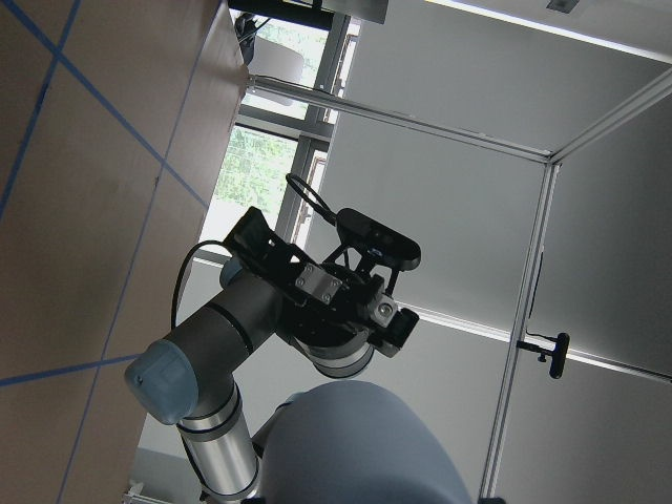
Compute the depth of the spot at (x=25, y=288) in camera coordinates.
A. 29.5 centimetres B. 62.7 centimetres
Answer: B. 62.7 centimetres
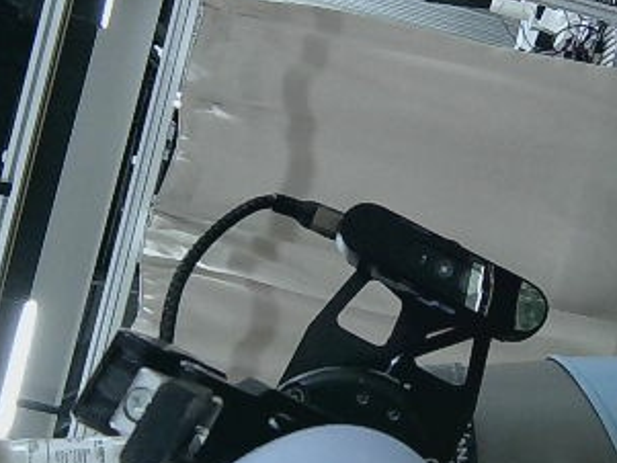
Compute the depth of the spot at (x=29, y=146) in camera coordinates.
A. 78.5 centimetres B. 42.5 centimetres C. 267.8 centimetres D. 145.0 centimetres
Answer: D. 145.0 centimetres
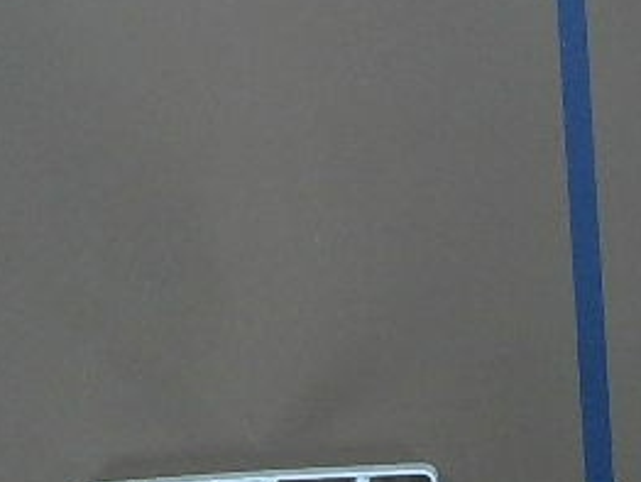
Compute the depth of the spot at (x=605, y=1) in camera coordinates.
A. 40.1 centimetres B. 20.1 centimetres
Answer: A. 40.1 centimetres
